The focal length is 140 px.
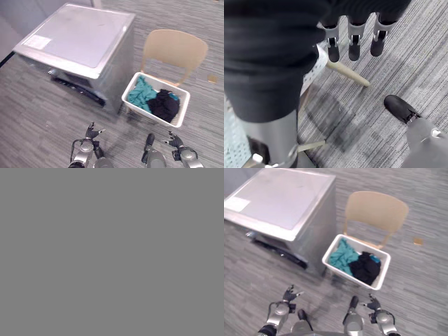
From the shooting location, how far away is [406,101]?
579 millimetres

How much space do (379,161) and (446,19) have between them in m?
0.608

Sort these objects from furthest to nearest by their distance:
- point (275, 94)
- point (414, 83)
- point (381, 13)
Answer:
1. point (414, 83)
2. point (381, 13)
3. point (275, 94)

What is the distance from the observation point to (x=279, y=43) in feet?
0.166

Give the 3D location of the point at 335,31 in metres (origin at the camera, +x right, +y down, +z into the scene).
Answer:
(-0.001, -0.049, 0.136)

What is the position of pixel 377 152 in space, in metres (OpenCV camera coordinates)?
(0.165, 0.274, 0.591)

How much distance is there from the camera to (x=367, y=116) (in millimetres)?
611

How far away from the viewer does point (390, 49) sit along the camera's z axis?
61.2cm

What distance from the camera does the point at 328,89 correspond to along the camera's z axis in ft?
2.195

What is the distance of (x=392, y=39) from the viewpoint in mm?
613

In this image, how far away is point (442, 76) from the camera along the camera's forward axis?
1.833 feet

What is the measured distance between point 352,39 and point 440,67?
0.548m

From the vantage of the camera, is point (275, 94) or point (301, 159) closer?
point (275, 94)

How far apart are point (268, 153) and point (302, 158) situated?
2.083 feet

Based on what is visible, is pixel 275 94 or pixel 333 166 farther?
pixel 333 166

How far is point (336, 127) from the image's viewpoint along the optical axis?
0.644m

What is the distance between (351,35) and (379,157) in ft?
1.876

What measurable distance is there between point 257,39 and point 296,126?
54 millimetres

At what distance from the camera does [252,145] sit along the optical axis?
7.7 cm

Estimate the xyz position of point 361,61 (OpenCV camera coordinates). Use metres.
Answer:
(0.111, -0.098, 0.638)

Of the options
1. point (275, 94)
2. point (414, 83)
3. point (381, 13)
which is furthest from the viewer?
point (414, 83)

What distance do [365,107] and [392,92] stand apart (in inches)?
4.79
